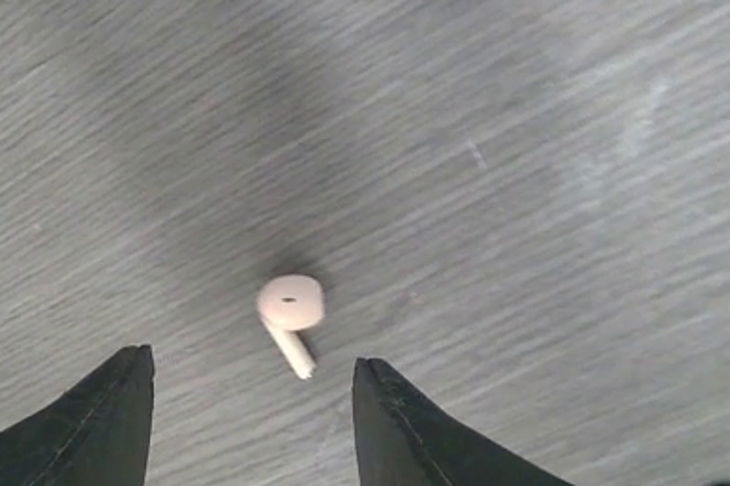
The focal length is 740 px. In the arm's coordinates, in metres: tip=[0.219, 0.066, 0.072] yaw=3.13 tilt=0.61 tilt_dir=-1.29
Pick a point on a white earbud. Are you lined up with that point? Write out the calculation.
White earbud: pixel (291, 299)
Spot straight below the gripper: (290, 302)
Gap right in the image: about 0.000 m
Gap up in the image: about 0.001 m
Image right, in the arm's axes = (cos(yaw), sin(yaw)) = (cos(3.13), sin(3.13)) = (-1.000, 0.012)
Image up, in the arm's axes = (-sin(yaw), cos(yaw)) = (-0.012, -1.000)
Move = gap right * image right + gap up * image up = 0.000 * (-1.000, 0.012) + 0.001 * (-0.012, -1.000) = (0.000, -0.001) m
New position = tip + move = (0.219, 0.066) + (0.000, -0.001) = (0.219, 0.065) m
Distance to move = sqrt(0.000^2 + (-0.001)^2) = 0.001 m
Lined up (within 0.02 m)? 0.001 < 0.02, so yes
